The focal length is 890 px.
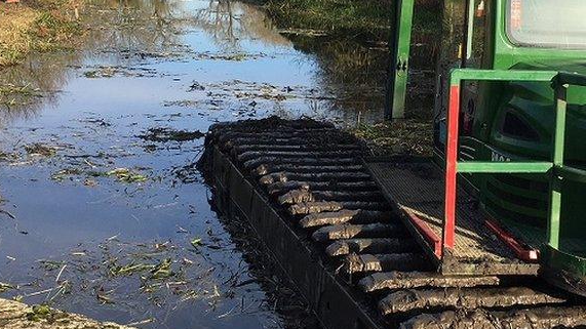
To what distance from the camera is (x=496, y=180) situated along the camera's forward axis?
5244 mm

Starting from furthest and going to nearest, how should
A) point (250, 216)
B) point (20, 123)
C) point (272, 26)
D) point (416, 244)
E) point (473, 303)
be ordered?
point (272, 26)
point (20, 123)
point (250, 216)
point (416, 244)
point (473, 303)

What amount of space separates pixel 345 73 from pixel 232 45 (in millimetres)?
5828

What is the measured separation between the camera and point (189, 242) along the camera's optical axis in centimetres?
763

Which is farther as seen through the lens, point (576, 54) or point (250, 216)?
point (250, 216)

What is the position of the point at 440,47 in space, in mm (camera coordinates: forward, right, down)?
(6579, 1104, -874)

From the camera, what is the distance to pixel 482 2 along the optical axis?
5.42 m

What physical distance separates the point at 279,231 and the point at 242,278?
0.54 m

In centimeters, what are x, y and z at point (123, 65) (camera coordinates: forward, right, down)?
(1861, -354, -209)

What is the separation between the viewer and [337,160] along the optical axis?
7583 millimetres

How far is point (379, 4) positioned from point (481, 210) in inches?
978

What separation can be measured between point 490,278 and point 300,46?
19.2 metres

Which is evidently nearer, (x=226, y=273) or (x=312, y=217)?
(x=312, y=217)

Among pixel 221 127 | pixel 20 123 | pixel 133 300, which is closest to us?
pixel 133 300

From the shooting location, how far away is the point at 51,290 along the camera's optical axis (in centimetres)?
640

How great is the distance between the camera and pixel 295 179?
6941 mm

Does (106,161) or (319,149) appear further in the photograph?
(106,161)

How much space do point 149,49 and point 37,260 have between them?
14.8 m

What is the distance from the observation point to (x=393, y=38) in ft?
25.0

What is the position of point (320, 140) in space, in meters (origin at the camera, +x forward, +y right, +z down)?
(8.55, 0.27, -0.23)

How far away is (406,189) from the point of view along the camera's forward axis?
5.98m

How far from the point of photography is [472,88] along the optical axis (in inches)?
225

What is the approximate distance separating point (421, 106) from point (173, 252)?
25.2ft
